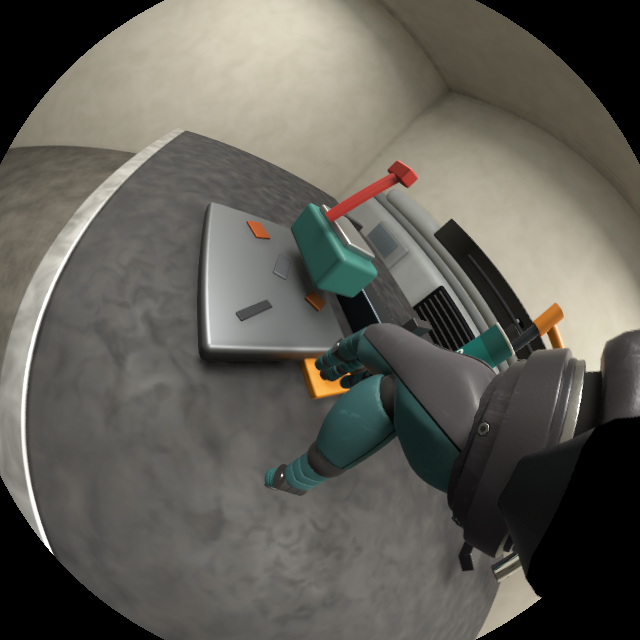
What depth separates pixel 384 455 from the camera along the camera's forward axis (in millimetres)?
255

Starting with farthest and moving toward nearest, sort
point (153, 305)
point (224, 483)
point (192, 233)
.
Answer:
point (192, 233), point (153, 305), point (224, 483)

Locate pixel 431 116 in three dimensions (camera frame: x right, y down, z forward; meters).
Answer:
(1.770, -3.231, 1.957)

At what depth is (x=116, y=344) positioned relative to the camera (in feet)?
0.430

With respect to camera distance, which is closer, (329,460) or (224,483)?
(329,460)

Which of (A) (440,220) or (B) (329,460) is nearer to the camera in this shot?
(B) (329,460)

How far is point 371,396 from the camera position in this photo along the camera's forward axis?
7.7cm

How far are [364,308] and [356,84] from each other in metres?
3.455

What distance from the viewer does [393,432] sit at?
0.073 m

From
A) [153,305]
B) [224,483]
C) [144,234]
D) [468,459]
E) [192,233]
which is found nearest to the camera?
[468,459]

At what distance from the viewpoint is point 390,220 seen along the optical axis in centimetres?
238.8

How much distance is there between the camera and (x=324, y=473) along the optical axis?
0.082 m

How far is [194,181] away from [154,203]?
0.156 meters

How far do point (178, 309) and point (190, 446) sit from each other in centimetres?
14.0

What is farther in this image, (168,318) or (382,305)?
(382,305)

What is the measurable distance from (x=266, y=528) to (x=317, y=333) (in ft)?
0.754

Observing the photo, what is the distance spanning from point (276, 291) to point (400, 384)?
22.5 cm

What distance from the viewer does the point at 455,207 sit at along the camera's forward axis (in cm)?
190.1

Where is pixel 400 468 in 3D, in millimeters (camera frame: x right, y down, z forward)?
(123, 226, 256)

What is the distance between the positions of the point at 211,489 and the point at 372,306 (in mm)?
338

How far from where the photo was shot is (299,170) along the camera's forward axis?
2717 millimetres

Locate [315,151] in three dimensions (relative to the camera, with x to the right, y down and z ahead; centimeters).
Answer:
(-6.7, -250.2, 249.9)

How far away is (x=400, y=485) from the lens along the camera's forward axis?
0.770ft
